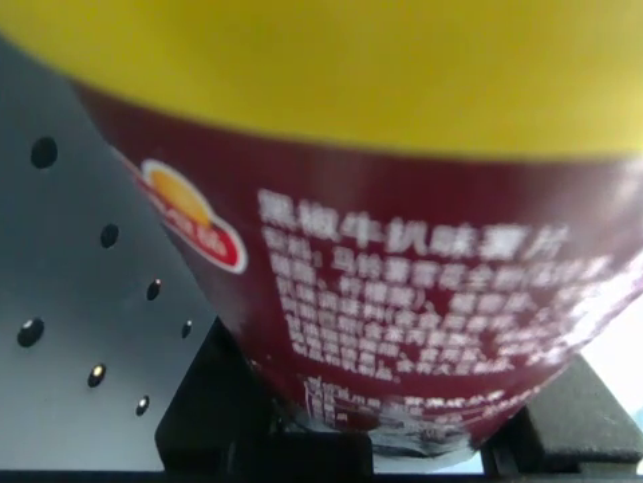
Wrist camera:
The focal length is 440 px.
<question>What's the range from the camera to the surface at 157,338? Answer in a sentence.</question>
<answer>I'd say 5 inches.</answer>
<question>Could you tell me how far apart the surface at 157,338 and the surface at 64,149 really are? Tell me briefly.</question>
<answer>Just about 2 inches.</answer>
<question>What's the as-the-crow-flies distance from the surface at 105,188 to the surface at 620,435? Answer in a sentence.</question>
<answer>My estimate is 4 inches.</answer>
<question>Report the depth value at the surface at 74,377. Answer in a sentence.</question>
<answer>I'd say 4 inches.</answer>
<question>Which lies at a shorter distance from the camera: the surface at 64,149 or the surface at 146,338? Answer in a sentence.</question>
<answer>The surface at 64,149 is in front.</answer>
